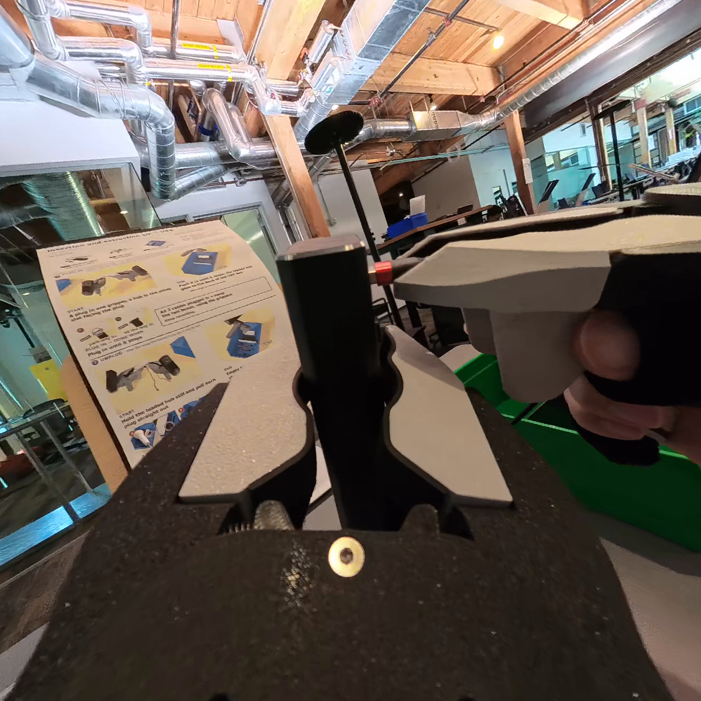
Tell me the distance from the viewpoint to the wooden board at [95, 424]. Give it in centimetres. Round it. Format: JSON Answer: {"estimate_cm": 35}
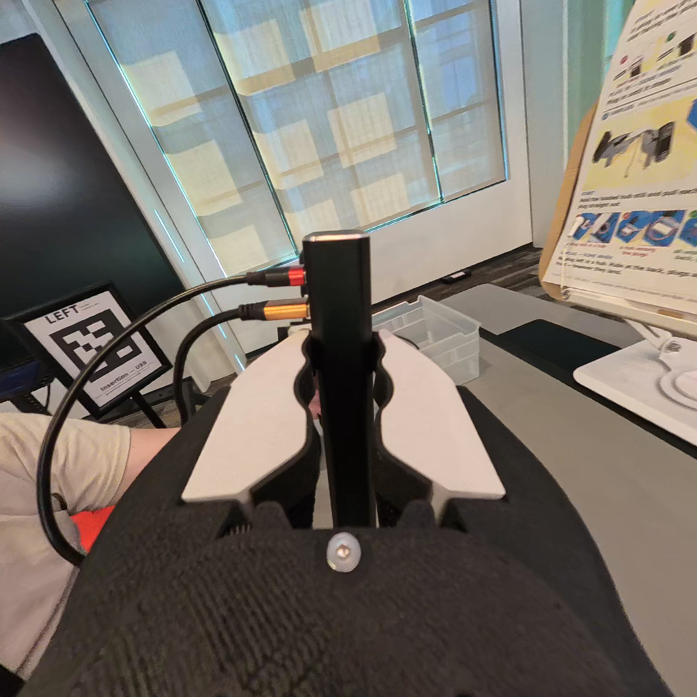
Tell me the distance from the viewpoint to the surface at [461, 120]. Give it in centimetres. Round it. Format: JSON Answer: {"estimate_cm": 271}
